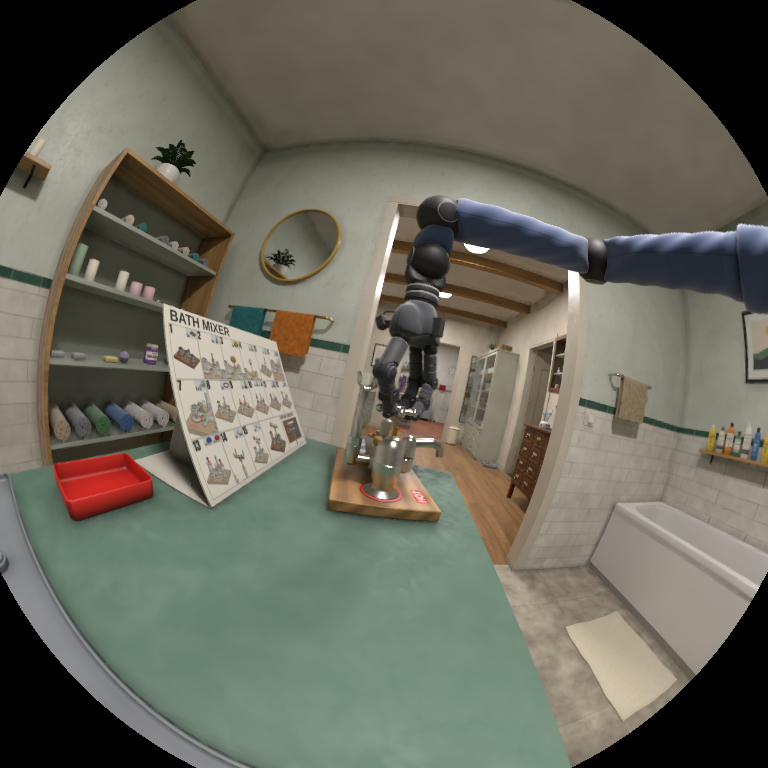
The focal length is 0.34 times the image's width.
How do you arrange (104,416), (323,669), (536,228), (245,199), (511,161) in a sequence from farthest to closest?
(245,199)
(511,161)
(104,416)
(536,228)
(323,669)

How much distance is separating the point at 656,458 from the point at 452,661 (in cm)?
230.0

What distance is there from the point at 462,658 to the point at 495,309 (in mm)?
5163

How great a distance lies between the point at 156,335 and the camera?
1.197m

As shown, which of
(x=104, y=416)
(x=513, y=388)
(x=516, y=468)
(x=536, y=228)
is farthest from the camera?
(x=513, y=388)

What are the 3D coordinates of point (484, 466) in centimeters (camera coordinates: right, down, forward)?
(165.8, 136.1, 388.0)

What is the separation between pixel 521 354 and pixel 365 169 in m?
3.782

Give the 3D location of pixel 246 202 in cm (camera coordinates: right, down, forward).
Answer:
(-107.7, -142.2, 146.1)

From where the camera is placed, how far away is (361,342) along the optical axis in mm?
1340

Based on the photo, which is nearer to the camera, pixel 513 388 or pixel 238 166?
pixel 238 166

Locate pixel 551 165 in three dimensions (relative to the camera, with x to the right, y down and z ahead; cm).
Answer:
(122.8, -160.2, 110.7)

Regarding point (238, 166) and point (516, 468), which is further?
point (516, 468)

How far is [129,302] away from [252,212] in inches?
43.15

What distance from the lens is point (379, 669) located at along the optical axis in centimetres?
11.1

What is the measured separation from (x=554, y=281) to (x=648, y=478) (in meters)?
2.661

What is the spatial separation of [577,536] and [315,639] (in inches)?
76.14

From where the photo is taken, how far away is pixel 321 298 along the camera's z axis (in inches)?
54.29

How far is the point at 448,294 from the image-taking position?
4.287 meters

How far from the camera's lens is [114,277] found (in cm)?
75.6

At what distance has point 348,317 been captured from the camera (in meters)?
1.361

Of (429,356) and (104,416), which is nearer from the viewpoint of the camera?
(429,356)

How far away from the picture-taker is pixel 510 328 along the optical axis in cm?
476.9

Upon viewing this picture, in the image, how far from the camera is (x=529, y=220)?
37.4 cm
